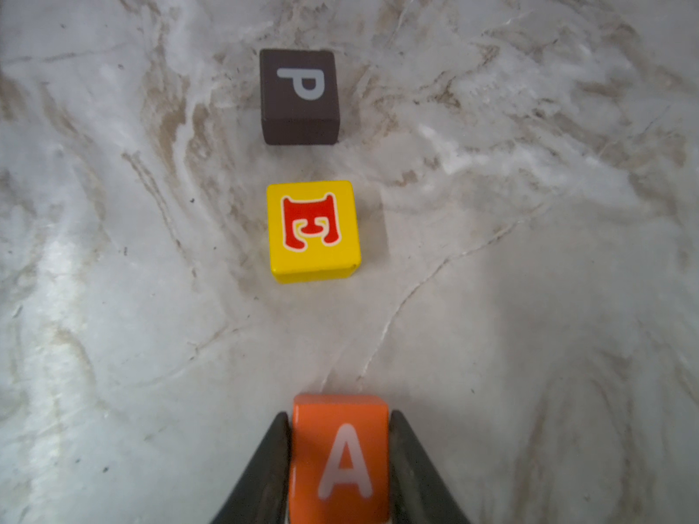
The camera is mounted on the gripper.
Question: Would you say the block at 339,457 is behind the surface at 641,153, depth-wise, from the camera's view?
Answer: no

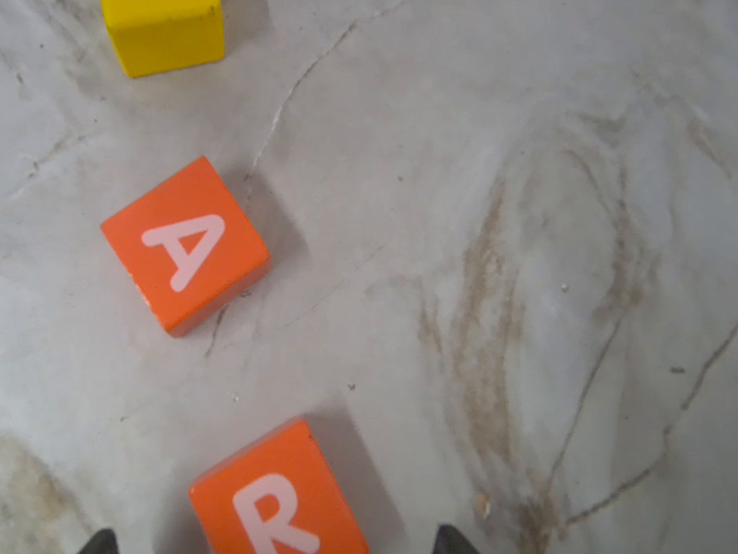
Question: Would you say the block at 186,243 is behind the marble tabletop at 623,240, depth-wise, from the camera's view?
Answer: no

